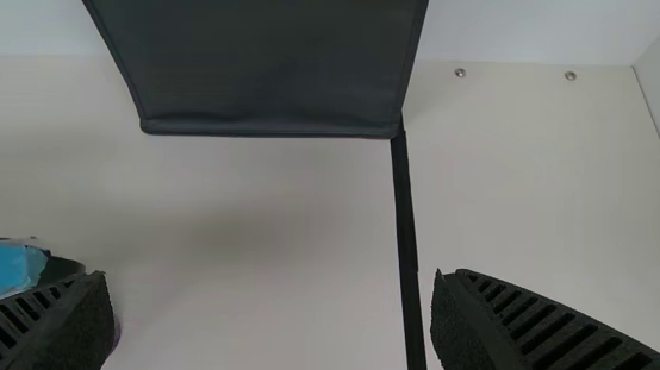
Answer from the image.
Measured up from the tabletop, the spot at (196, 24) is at 0.147 meters.
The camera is 0.433 meters above the tabletop.
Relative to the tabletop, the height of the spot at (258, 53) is 0.112 meters.
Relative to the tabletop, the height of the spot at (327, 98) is 0.053 meters.
